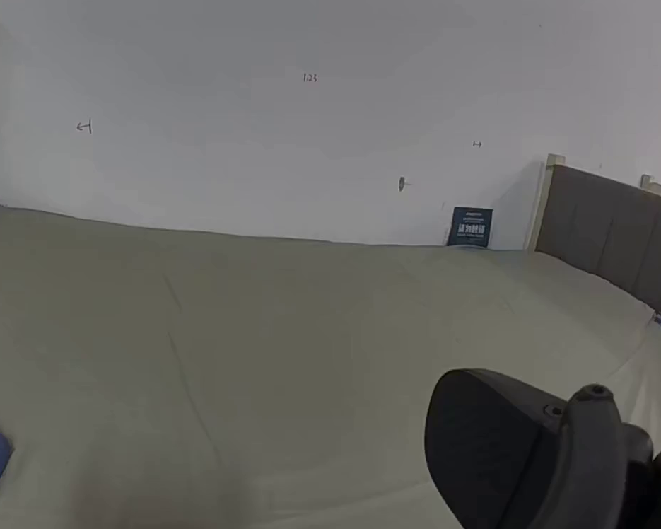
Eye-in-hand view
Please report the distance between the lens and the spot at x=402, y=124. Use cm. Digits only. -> 119.6
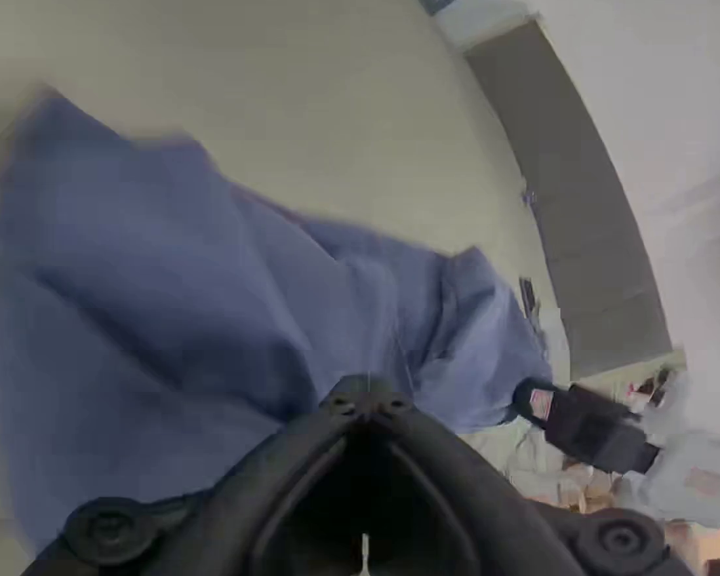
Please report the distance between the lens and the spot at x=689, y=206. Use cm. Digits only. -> 124.4
